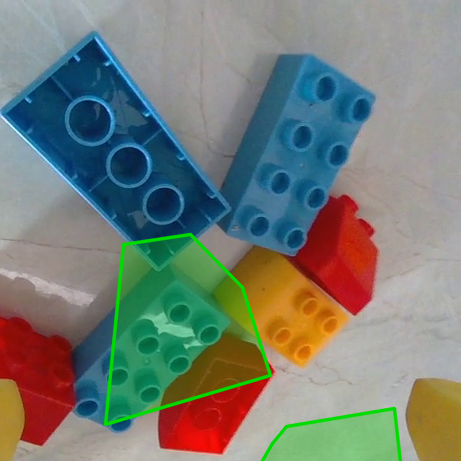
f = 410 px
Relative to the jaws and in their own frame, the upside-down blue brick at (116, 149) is 2.7 centimeters left, 4.7 centimeters up and 4.5 centimeters forward.
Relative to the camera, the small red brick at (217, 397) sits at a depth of 16.7 centimeters.
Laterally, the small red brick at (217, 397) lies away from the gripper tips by 0.2 centimeters right.
